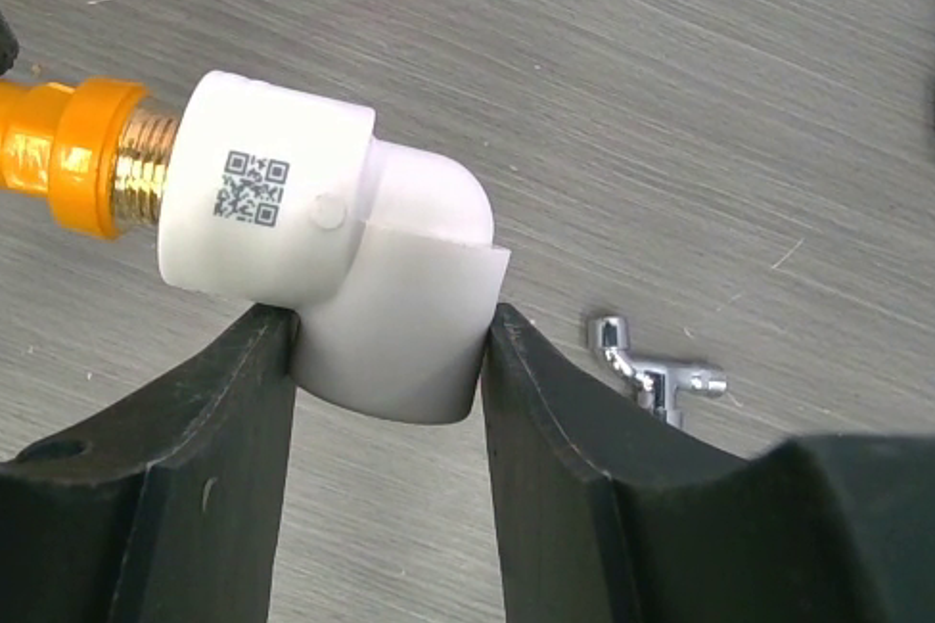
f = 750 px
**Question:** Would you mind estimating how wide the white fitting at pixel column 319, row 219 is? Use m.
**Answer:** 0.057 m

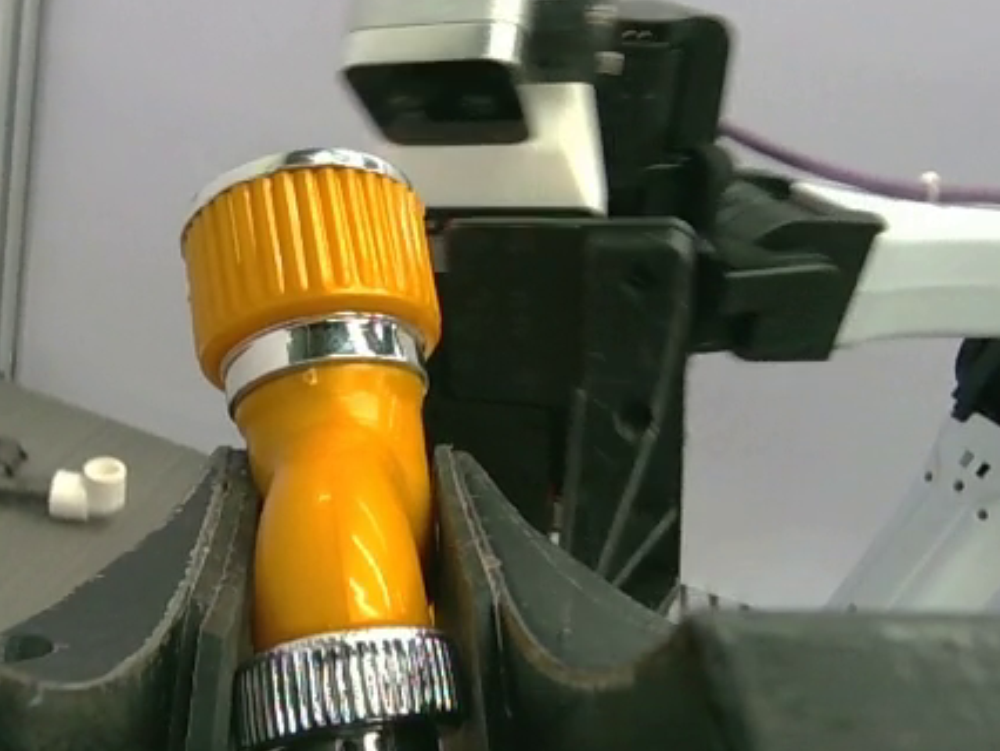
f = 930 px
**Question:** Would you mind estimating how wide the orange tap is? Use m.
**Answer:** 0.028 m

